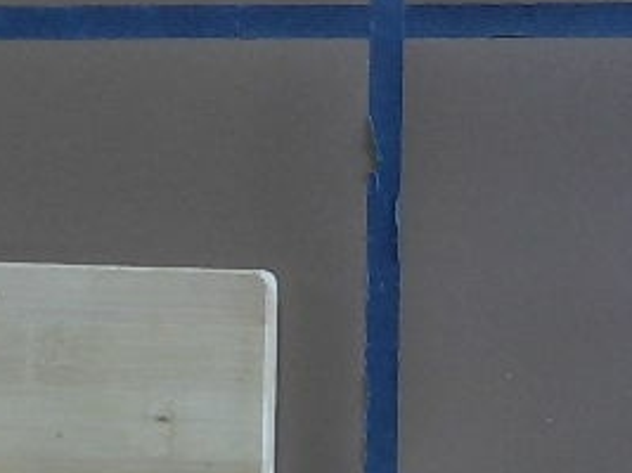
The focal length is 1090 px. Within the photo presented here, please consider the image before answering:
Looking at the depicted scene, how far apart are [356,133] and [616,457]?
12.3cm

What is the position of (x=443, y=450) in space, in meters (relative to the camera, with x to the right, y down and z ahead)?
(0.038, 0.064, 0.322)

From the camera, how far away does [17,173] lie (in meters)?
0.344

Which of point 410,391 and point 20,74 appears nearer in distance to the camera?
point 410,391

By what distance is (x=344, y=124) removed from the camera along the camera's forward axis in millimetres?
329

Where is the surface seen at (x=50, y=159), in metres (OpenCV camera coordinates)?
(-0.080, -0.023, 0.342)

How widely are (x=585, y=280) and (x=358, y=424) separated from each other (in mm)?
80

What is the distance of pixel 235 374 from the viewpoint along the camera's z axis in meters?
0.319

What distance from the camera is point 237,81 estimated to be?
1.096ft

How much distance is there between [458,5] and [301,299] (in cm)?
9.9

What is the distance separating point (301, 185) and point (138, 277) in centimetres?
5.5

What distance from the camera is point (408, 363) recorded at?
1.063 ft

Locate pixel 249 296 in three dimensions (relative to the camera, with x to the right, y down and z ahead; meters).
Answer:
(-0.019, 0.018, 0.320)

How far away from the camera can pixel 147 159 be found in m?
0.338

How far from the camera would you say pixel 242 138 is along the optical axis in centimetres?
33.3

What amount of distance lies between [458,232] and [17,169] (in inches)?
5.31

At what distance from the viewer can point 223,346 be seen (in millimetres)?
319

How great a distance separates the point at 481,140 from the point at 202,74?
8.6 cm

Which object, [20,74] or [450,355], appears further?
[20,74]

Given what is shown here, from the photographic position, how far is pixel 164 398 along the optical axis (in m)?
0.321
